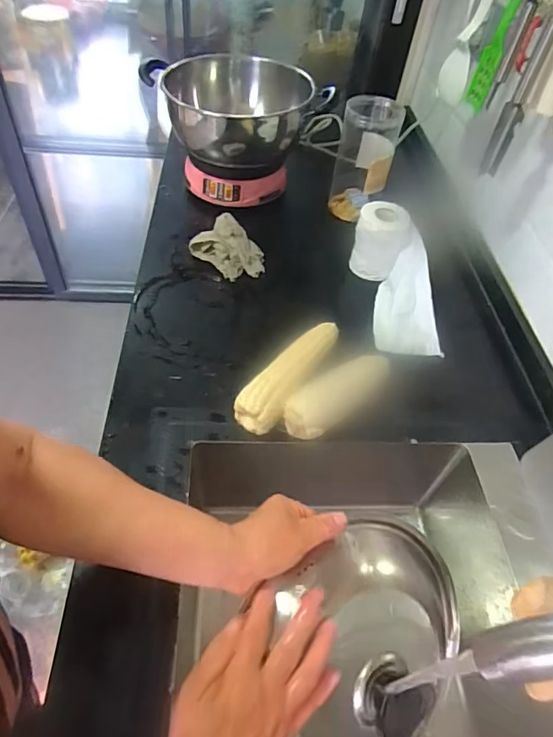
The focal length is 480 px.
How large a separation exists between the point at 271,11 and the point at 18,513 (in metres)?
1.914

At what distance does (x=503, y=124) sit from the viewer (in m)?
0.603

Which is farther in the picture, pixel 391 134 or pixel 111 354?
pixel 111 354

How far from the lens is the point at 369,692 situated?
16.42 inches

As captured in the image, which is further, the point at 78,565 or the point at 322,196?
the point at 322,196

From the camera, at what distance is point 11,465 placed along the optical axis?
345 millimetres

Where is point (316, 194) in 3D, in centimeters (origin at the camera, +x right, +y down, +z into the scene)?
(8.7, -38.6, 102.8)

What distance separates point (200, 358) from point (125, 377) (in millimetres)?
105

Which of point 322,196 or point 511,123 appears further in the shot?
point 322,196

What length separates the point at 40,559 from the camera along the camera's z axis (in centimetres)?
59.4

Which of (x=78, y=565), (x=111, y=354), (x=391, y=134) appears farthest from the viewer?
(x=111, y=354)

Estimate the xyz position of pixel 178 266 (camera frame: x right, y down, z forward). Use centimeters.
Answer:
(-16.7, -17.4, 79.5)

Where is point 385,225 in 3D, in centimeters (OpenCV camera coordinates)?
(17.3, -23.0, 74.9)

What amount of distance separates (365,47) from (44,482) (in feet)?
4.409

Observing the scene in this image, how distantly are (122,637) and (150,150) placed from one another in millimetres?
1311

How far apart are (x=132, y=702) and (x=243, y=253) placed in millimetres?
598

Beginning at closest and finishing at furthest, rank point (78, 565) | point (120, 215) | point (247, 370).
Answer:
point (78, 565) → point (247, 370) → point (120, 215)

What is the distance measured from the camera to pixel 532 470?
57.2 centimetres

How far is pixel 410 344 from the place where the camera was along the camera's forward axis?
2.335 ft

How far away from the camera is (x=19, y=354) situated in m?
1.624

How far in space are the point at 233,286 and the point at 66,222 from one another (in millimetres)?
1784

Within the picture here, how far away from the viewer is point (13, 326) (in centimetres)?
164.7

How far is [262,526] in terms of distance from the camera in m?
0.410
